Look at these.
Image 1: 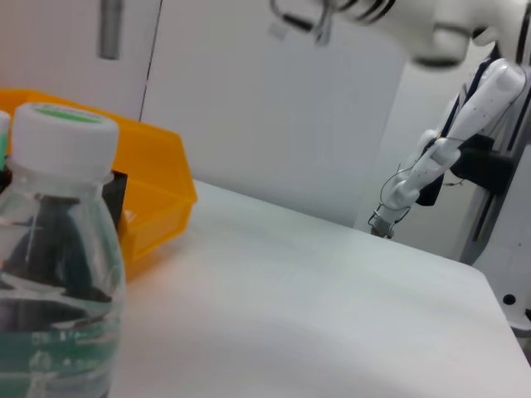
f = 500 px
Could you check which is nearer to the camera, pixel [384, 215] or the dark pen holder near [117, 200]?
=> The dark pen holder near [117, 200]
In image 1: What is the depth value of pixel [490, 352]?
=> Roughly 49.6cm
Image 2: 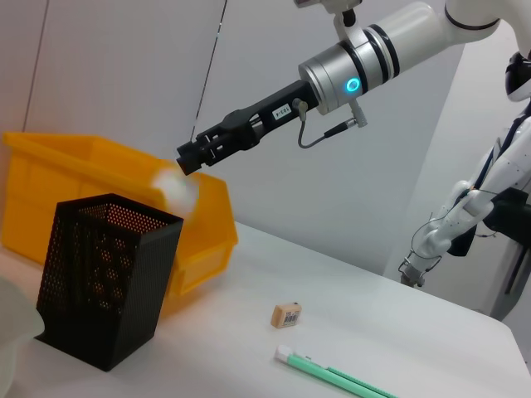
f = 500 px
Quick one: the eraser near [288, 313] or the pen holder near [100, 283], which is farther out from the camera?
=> The eraser
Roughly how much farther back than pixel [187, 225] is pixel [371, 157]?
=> Roughly 26.4cm
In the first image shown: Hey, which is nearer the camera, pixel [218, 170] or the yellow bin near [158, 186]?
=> The yellow bin near [158, 186]
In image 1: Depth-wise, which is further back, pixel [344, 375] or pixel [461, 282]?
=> Pixel [461, 282]
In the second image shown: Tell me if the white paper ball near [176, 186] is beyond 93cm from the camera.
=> No
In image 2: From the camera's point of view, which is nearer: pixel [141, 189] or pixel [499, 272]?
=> Pixel [141, 189]
